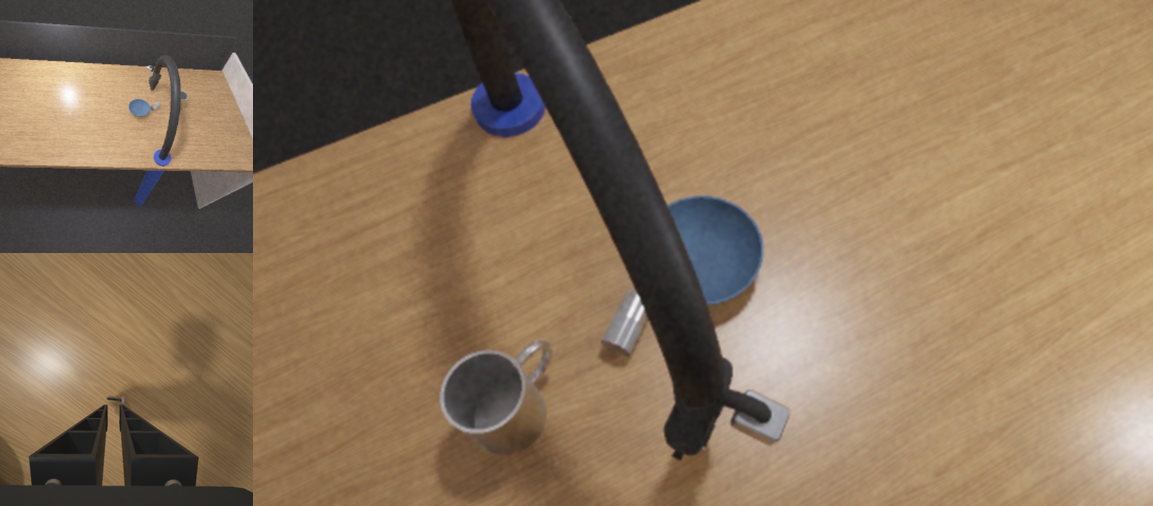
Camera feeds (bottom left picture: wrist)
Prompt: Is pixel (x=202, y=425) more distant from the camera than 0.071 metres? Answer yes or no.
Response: yes

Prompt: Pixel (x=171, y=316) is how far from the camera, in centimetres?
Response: around 14.0 centimetres

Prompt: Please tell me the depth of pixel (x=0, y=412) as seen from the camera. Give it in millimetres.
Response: around 137 millimetres

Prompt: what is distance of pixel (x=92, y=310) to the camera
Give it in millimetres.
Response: around 132 millimetres

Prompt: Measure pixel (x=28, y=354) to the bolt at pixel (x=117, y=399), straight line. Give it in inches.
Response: around 3.7 inches

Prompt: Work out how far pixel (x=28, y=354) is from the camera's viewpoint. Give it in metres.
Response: around 0.132 metres

